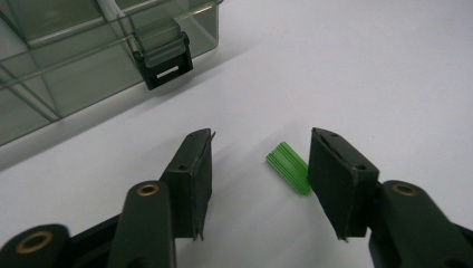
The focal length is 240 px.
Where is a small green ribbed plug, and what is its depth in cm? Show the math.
Position in the image: (288, 168)
Edge pixels: (284, 178), (302, 160)
Size in pixels = sqrt((302 - 284)^2 + (178 - 160)^2) = 25 px
Real size ≈ 1.2 cm
Depth = focal length * real size / size in pixels = 240 * 1.2 / 25 = 11.5 cm
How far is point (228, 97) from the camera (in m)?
0.134
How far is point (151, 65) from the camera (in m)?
0.113
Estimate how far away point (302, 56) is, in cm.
15.2
